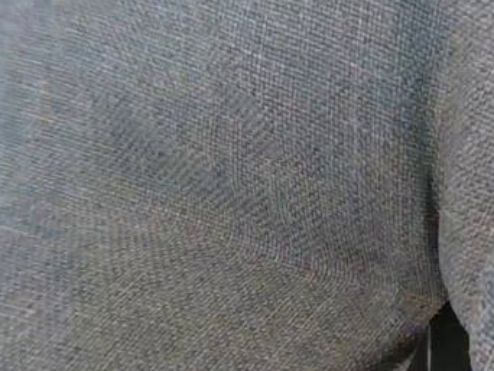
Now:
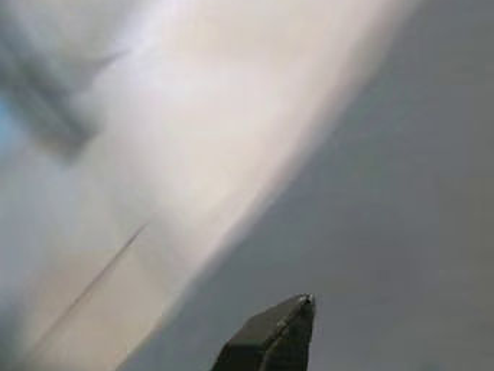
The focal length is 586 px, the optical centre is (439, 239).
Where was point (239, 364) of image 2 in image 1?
on the gripper
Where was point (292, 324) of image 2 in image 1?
on the gripper
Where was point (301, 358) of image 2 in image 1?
on the gripper
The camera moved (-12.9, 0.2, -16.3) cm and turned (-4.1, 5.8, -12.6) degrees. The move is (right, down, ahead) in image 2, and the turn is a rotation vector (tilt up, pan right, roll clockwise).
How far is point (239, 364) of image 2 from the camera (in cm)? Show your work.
Same point in image 1: it moves with the camera, so can't triangulate
Depth ≈ 8.1 cm
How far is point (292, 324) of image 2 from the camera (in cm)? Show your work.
Same point in image 1: it moves with the camera, so can't triangulate
Depth ≈ 9.7 cm
